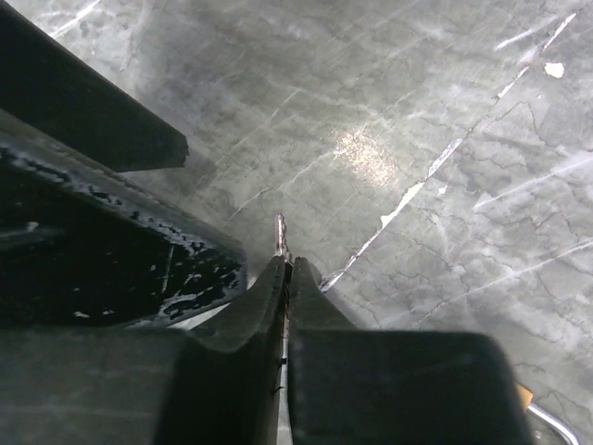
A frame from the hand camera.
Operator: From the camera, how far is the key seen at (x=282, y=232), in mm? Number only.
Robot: 156
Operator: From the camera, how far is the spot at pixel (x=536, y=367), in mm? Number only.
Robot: 134
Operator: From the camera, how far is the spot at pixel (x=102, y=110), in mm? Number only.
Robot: 123
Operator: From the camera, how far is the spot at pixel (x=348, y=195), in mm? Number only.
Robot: 152
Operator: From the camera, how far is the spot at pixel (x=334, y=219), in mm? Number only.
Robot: 152
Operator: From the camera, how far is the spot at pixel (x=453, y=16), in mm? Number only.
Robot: 146
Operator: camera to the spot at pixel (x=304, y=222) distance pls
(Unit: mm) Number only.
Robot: 155
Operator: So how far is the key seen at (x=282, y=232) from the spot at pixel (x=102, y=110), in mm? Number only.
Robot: 80
